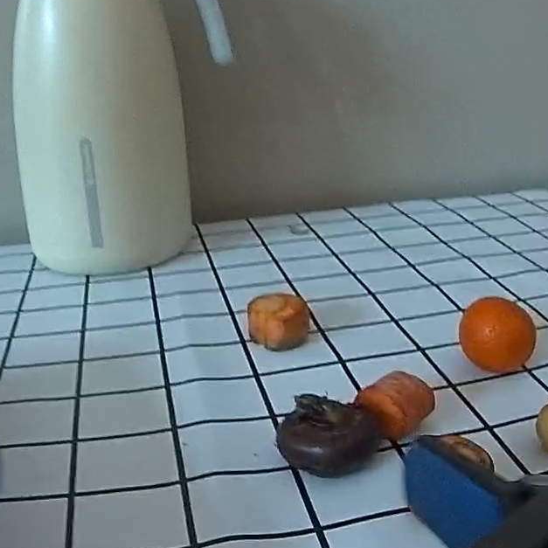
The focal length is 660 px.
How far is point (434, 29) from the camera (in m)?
0.587
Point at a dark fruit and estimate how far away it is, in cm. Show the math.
Pixel: (326, 439)
Edges: (281, 422), (374, 453)
Size in the image = √((374 − 281)² + (453 − 422)²) = 98 px
Real size ≈ 4.1 cm
Depth = focal length × real size / size in the image = 660 × 4.1 / 98 = 27.6 cm
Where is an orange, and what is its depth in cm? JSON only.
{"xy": [496, 329], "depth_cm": 31.0}
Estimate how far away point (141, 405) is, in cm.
32.8
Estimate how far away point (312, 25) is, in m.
0.575
